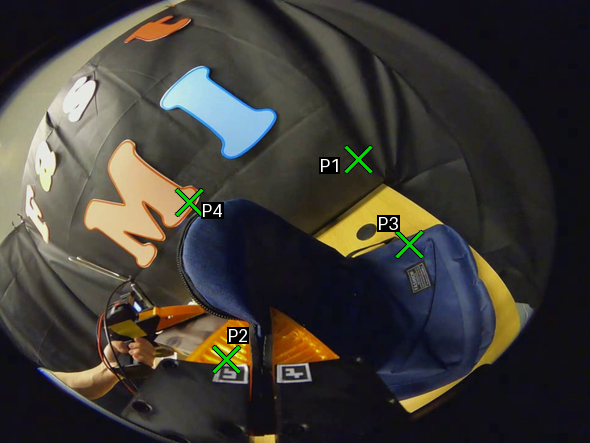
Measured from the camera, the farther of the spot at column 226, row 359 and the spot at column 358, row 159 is the spot at column 358, row 159.
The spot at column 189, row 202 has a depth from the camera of 0.445 meters.
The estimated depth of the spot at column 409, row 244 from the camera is 0.289 meters.
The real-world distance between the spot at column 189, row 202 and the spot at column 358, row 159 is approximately 0.446 meters.
